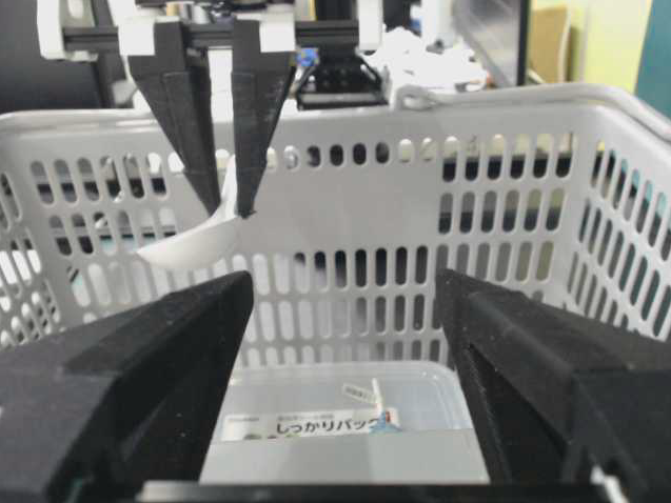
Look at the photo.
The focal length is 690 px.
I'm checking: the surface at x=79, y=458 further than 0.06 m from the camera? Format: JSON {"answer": true}
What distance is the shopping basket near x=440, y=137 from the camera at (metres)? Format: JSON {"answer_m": 0.454}
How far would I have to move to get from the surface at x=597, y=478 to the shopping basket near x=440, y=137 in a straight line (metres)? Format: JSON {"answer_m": 0.390}
